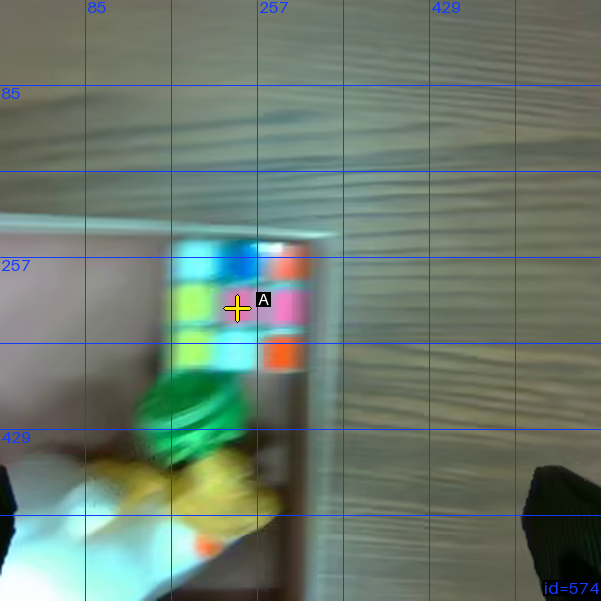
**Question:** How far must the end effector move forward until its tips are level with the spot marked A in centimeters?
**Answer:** 13.9 centimeters

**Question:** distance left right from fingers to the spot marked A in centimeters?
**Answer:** left: 1.0 centimeters

